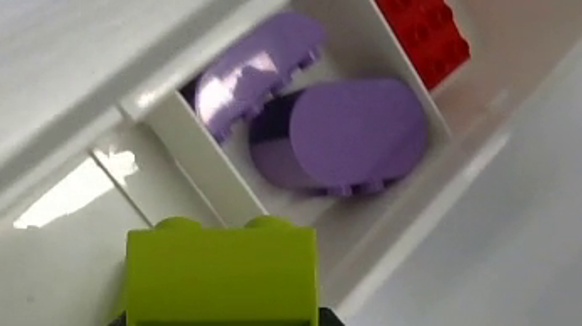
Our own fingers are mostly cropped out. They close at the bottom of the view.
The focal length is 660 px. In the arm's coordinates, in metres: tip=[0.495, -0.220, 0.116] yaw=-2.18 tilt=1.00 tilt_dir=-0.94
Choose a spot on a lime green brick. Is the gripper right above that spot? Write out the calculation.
Lime green brick: pixel (219, 301)
Going straight down, the gripper lands at: (116, 300)
Gap right in the picture ≈ -0.018 m, after correcting for the viewing angle (in raw pixels, the point is right of the landing spot)
Gap up in the picture ≈ 0.006 m
Picture right, in the arm's axes = (cos(yaw), sin(yaw)) = (cos(-2.18), sin(-2.18)) = (-0.572, -0.820)
Picture up, in the arm's axes = (-sin(yaw), cos(yaw)) = (0.820, -0.572)
Move = gap right × picture right + gap up × picture up = -0.018 × (-0.572, -0.820) + 0.006 × (0.820, -0.572) = (0.015, 0.011) m
New position = tip + move = (0.495, -0.220) + (0.015, 0.011) = (0.510, -0.209) m
Distance to move = √(0.015² + 0.011²) = 0.019 m
Lined up (within 0.02 m)? 0.019 < 0.02, so yes
